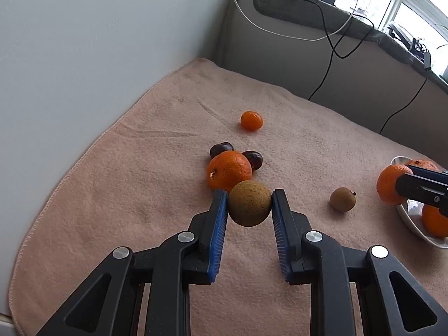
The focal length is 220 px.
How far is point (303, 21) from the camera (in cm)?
43.7
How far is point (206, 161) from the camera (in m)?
0.22
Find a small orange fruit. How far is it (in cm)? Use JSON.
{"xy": [390, 173], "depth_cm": 15.7}
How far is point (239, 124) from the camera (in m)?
0.28
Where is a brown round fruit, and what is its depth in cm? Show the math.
Location: (249, 197)
Opposite edges: (228, 203), (270, 203)
Size in the image = 270 - 228 = 42 px
Physical size: about 2.3 cm
Distance from the camera = focal length * physical size / size in the image = 220 * 2.3 / 42 = 12.0 cm
